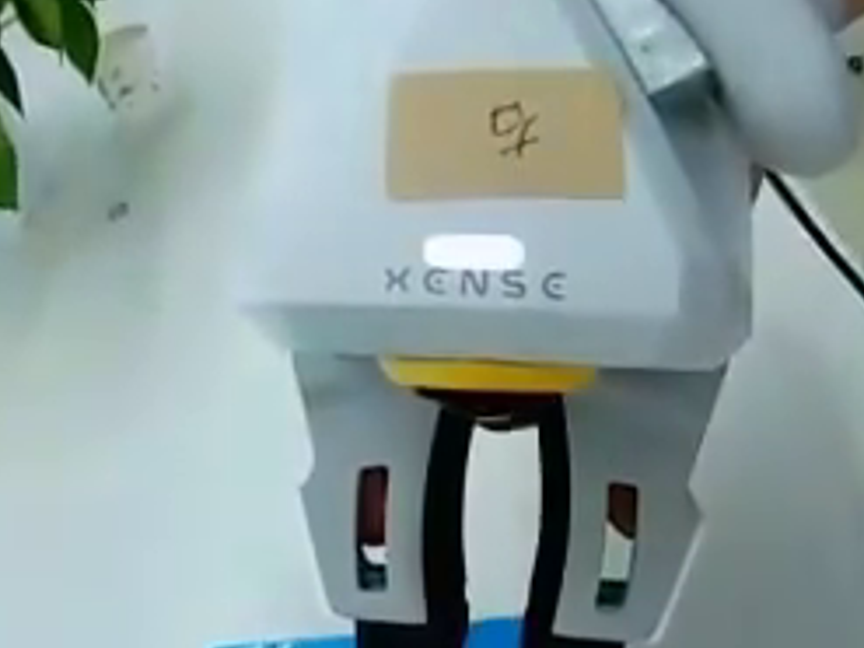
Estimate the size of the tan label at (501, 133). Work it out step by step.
Actual size ~ 2.6 cm
Endpoints: (390, 133), (620, 133)
Size in the image = 620 - 390 = 230 px
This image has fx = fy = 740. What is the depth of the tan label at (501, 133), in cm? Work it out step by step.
Distance = focal length * actual size / size in the image = 740 * 2.6 / 230 = 8.4 cm
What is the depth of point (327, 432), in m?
0.150
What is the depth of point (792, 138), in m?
0.083
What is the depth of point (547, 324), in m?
0.078
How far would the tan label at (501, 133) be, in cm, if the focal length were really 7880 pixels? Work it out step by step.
Distance = focal length * actual size / size in the image = 7880 * 2.6 / 230 = 89.1 cm
